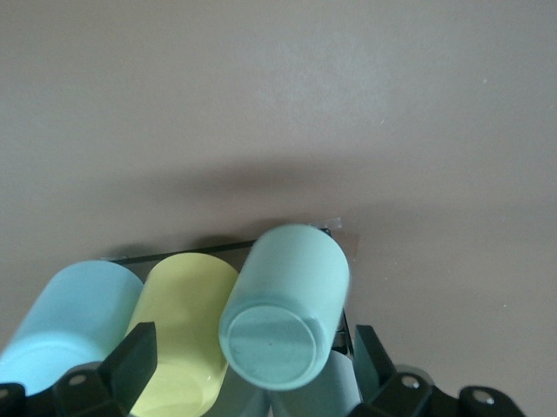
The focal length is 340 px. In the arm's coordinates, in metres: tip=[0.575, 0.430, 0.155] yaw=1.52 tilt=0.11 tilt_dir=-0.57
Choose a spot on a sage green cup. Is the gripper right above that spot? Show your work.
Sage green cup: at (287, 305)
Where the gripper would land: (260, 320)
Gap right in the picture ≈ 0.014 m
Gap up in the picture ≈ 0.009 m
Picture right, in the arm's axes = (cos(yaw), sin(yaw)) = (cos(1.52), sin(1.52)) = (0.051, 0.999)
Picture up, in the arm's axes = (-sin(yaw), cos(yaw)) = (-0.999, 0.051)
Move = gap right × picture right + gap up × picture up = 0.014 × (0.051, 0.999) + 0.009 × (-0.999, 0.051) = (-0.008, 0.014) m
Goal = tip + move = (0.575, 0.430) + (-0.008, 0.014) = (0.567, 0.444) m
Distance to move = √((-0.008)² + 0.014²) = 0.016 m
Lined up (within 0.02 m)? 0.016 < 0.02, so yes
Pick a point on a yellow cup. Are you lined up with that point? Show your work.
Yellow cup: at (183, 329)
Where the gripper would land: (260, 320)
Gap right in the picture ≈ -0.044 m
Gap up in the picture ≈ -0.010 m
Picture right, in the arm's axes = (cos(yaw), sin(yaw)) = (cos(1.52), sin(1.52)) = (0.051, 0.999)
Picture up, in the arm's axes = (-sin(yaw), cos(yaw)) = (-0.999, 0.051)
Move = gap right × picture right + gap up × picture up = -0.044 × (0.051, 0.999) + (-0.010) × (-0.999, 0.051) = (0.008, -0.044) m
Goal = tip + move = (0.575, 0.430) + (0.008, -0.044) = (0.583, 0.386) m
Distance to move = √(0.008² + (-0.044)²) = 0.045 m
Lined up (within 0.02 m)? 0.045 ≥ 0.02, so no
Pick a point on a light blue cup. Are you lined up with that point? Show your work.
Light blue cup: at (70, 313)
Where the gripper would land: (260, 320)
Gap right in the picture ≈ -0.112 m
Gap up in the picture ≈ -0.006 m, after correcting for the viewing angle (in raw pixels, the point is above the landing spot)
Picture right, in the arm's axes = (cos(yaw), sin(yaw)) = (cos(1.52), sin(1.52)) = (0.051, 0.999)
Picture up, in the arm's axes = (-sin(yaw), cos(yaw)) = (-0.999, 0.051)
Move = gap right × picture right + gap up × picture up = -0.112 × (0.051, 0.999) + (-0.006) × (-0.999, 0.051) = (0.000, -0.112) m
Goal = tip + move = (0.575, 0.430) + (0.000, -0.112) = (0.575, 0.318) m
Distance to move = √(0.000² + (-0.112)²) = 0.112 m
Lined up (within 0.02 m)? 0.112 ≥ 0.02, so no
